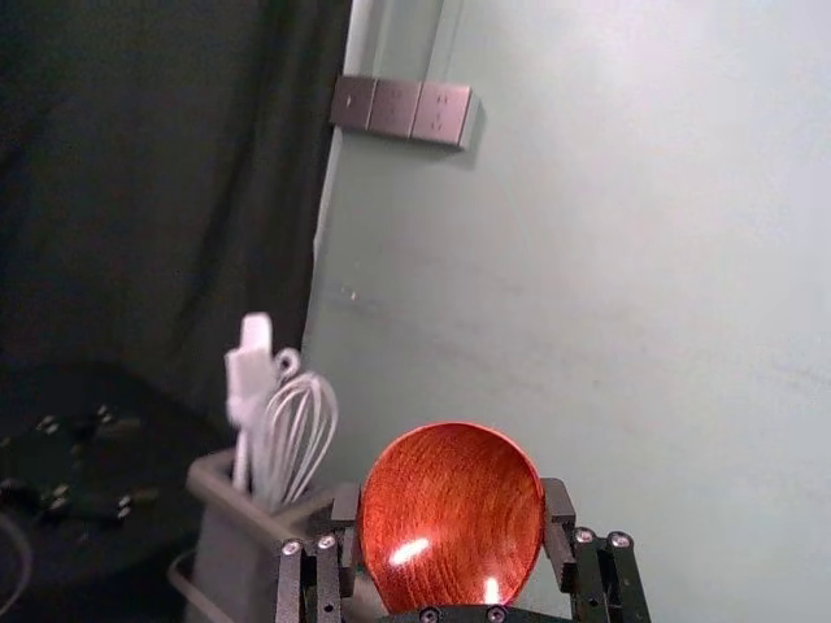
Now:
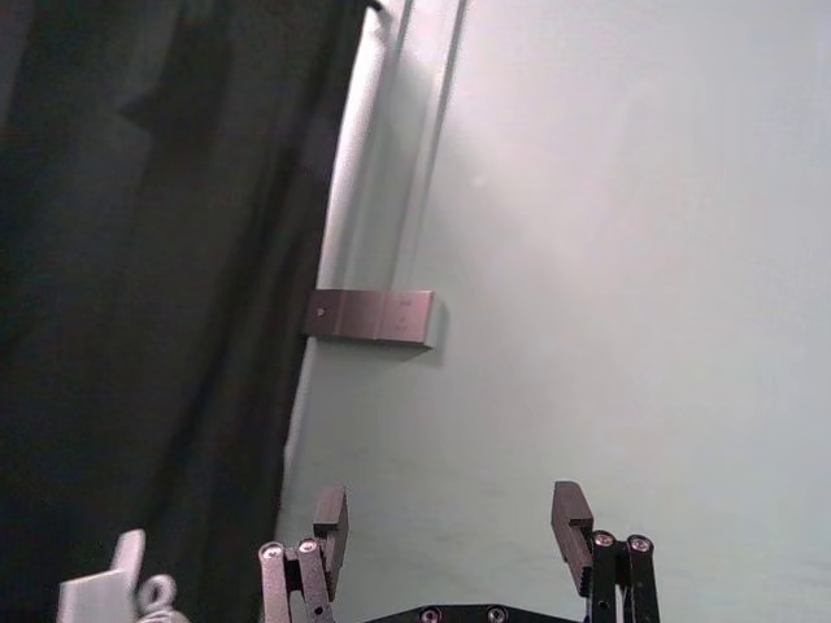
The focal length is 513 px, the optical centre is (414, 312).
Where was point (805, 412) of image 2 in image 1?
[815, 240]
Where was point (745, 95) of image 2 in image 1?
out of view
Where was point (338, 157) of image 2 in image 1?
out of view
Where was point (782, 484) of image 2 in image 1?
[772, 301]
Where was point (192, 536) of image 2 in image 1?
[235, 312]
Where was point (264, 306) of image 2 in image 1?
[290, 91]
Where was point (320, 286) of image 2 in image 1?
[347, 71]
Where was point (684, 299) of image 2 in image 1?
[734, 120]
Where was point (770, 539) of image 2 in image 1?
[747, 343]
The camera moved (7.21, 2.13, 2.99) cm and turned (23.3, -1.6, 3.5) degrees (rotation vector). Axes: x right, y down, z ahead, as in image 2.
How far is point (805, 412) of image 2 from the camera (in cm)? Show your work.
In image 1: (815, 240)
Lens distortion: small
With the camera's turn undone = (815, 240) rotated by (-23.3, 1.6, -3.5) degrees = (847, 427)
Shift in x = 847 - 805 = 42 px
Pixels from centre = 847 - 414 = 433 px
Depth = (focal length · move right - pixels from centre · move ahead) / shift = (513 · 7.21 - 433 · 2.99) / 42 = (3698.73 - 1294.67) / 42 = 2404.06 / 42 = 57.2 cm
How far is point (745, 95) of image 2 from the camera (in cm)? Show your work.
In image 1: out of view, so can't triangulate
Estimated depth ≈ 70.5 cm
